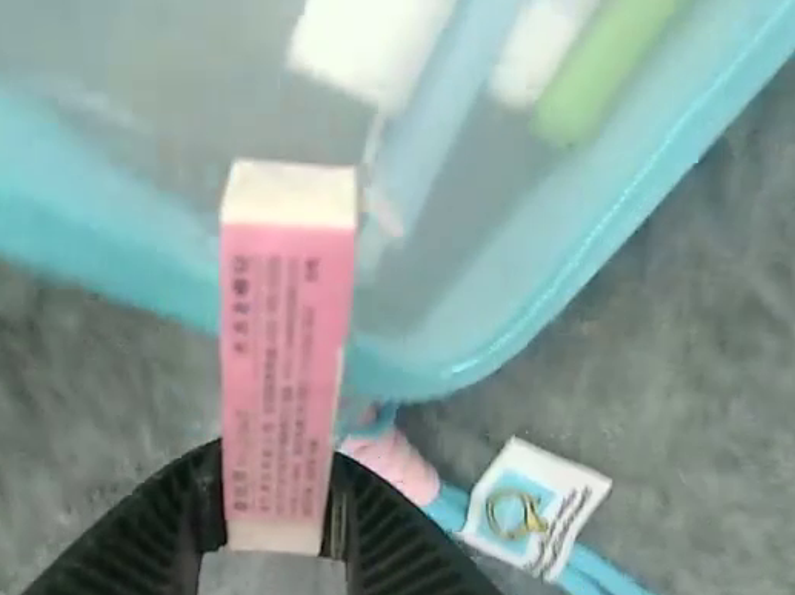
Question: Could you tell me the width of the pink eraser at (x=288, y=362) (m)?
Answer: 0.016 m

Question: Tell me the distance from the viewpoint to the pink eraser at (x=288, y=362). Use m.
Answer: 0.092 m

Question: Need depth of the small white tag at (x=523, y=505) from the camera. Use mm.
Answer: 167 mm

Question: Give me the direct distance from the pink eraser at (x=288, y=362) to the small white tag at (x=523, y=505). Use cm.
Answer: 9.8 cm

